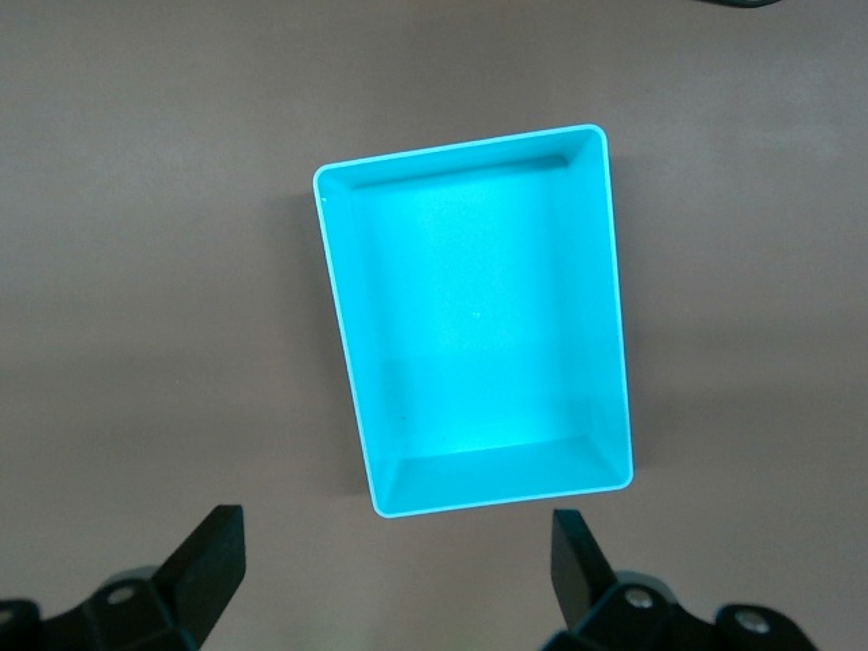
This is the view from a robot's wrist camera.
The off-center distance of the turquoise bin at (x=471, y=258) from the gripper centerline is 5.0 cm right.
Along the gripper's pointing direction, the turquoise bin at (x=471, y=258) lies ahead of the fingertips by 39.0 cm.
